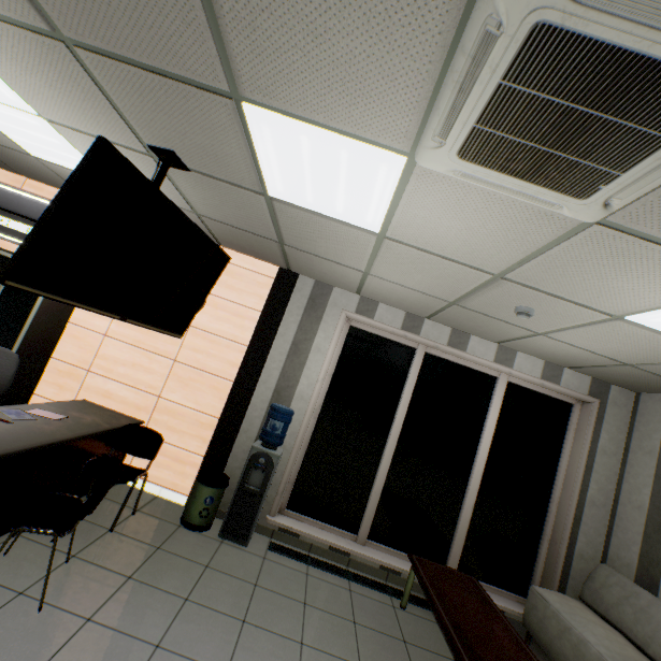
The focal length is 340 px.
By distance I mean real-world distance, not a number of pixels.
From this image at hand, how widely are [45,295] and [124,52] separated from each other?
1.34 m

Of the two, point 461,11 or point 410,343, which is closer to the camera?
point 461,11

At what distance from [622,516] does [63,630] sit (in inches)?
225

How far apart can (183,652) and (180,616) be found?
0.32 meters

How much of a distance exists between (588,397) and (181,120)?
5524 millimetres

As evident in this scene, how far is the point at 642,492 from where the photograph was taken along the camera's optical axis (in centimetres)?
413

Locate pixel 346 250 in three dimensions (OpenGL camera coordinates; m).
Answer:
(0.16, 0.79, -3.36)

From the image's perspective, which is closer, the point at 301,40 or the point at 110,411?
the point at 301,40

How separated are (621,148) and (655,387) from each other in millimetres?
4224

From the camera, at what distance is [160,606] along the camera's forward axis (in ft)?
8.80

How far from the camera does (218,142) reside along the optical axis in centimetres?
230

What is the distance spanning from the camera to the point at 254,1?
50.8 inches

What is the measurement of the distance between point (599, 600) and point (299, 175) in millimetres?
5487

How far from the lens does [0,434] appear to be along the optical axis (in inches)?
108

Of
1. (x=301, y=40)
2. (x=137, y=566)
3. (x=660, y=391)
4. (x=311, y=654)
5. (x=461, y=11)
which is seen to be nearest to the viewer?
(x=461, y=11)

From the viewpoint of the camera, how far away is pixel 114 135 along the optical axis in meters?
2.73

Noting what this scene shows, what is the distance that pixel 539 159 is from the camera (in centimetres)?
147

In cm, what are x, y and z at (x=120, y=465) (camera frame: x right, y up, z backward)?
(-169, -109, -279)

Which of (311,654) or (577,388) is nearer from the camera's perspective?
(311,654)

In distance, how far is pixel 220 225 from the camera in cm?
392

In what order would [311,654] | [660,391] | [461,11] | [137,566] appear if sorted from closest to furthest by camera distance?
[461,11], [311,654], [137,566], [660,391]

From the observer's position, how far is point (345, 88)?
1.53 meters

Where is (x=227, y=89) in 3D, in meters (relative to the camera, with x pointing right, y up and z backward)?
(-0.54, 1.27, -1.79)
